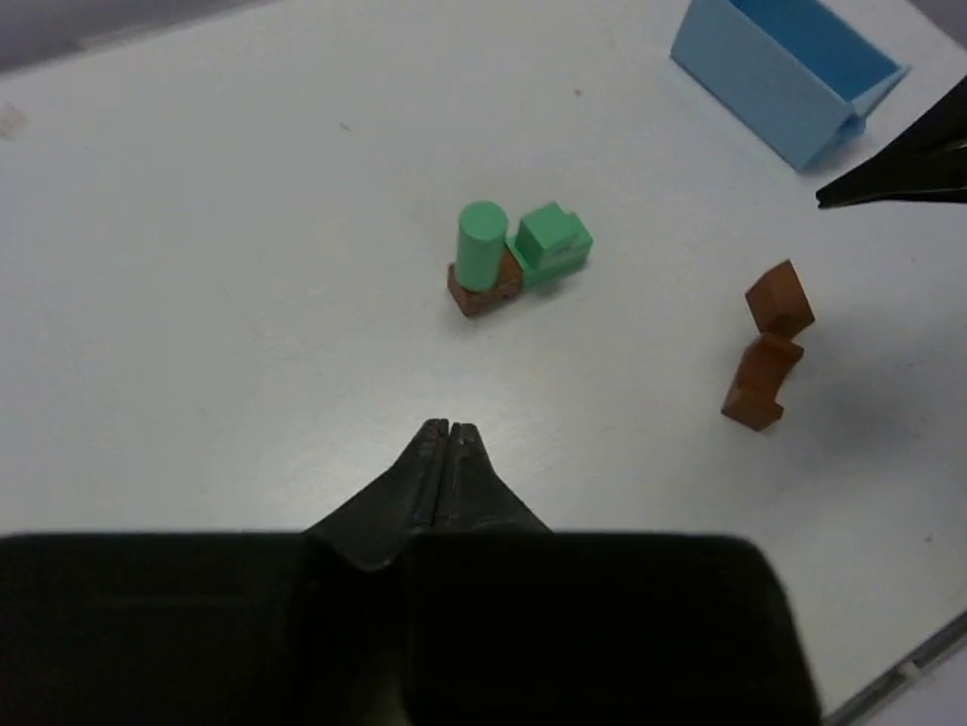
Starting at the brown arch block at 750,404 and applying the offset to the green block at 552,242 twice, on which side of the green block at 552,242 do you land, left or right? left
Suppose the brown arch block at 750,404 stays put and the green block at 552,242 is blown away from it. Would the green block at 552,242 drift to the right in the photo? no
